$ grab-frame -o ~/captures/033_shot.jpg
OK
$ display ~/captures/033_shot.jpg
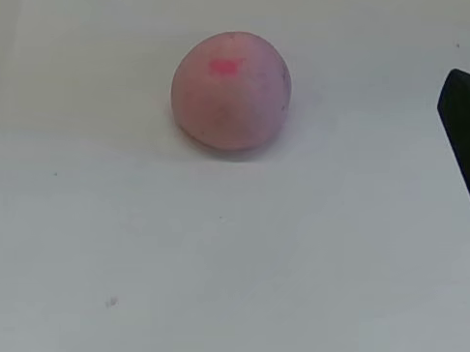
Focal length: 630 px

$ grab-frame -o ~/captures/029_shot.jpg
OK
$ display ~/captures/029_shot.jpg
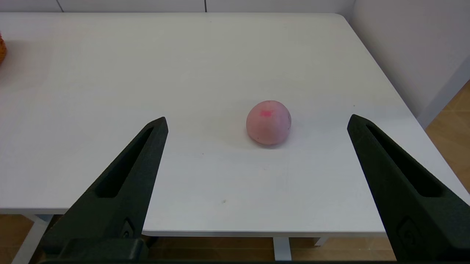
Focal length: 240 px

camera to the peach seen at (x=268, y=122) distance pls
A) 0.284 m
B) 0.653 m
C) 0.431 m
A
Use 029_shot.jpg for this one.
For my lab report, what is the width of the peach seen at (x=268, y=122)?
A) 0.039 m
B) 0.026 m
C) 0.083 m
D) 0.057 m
D
